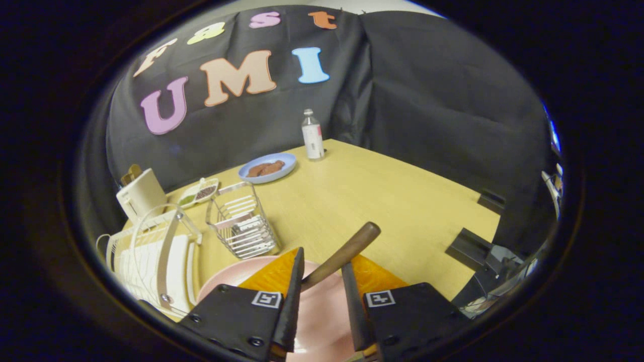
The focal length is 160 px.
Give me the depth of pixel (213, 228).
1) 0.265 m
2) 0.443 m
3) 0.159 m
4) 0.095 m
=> 3
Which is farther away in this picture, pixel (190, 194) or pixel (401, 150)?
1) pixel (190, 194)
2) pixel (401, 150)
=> 2
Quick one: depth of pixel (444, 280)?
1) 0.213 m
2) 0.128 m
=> 2
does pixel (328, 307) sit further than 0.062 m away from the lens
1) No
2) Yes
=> 2
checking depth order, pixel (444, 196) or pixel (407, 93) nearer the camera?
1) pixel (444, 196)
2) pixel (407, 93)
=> 1
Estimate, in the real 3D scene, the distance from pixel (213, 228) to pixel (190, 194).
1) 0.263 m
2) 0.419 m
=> 2
